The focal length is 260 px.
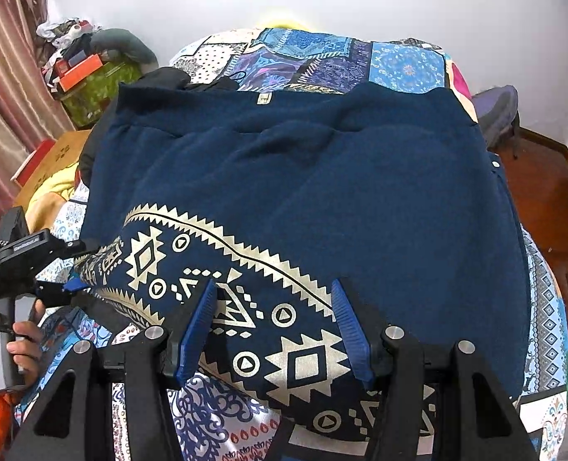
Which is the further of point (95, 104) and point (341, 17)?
point (95, 104)

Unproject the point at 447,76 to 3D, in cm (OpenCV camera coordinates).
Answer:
(41.1, -37.6, 45.2)

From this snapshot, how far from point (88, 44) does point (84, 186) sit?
1.249 metres

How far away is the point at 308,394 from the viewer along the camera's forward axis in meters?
0.091

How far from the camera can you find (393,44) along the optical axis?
46.3 centimetres

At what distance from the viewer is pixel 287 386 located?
0.094m

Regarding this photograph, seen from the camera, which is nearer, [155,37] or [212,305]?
[212,305]

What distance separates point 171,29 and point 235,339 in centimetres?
167.3

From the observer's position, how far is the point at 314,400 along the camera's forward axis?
8.9 cm

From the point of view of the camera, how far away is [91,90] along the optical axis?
38.58 inches

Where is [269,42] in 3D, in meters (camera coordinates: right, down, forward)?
(-0.030, -0.478, 0.523)

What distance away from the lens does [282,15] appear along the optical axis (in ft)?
3.152

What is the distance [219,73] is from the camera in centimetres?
46.4

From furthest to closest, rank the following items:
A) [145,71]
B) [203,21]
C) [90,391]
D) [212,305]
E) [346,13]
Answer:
[145,71], [203,21], [346,13], [212,305], [90,391]

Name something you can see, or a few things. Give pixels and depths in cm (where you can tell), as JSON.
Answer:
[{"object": "navy garment", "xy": [320, 178]}, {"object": "bed", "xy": [408, 66], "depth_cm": 45.7}, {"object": "black garment", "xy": [166, 78], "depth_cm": 38.5}]

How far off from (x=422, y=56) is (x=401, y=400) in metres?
0.688

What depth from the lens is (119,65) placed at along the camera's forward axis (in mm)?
1083

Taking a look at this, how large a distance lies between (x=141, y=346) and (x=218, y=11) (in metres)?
1.528
